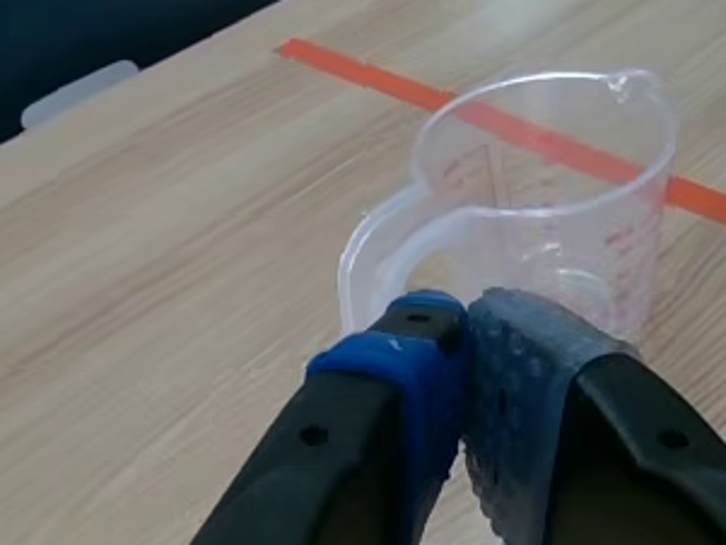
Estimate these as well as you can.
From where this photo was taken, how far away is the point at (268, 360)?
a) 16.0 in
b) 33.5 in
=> a
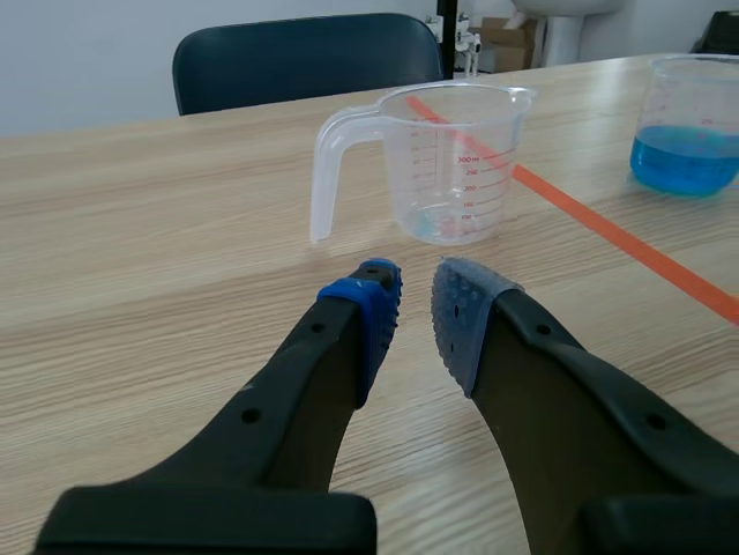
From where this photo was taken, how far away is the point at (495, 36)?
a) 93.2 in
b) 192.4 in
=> a
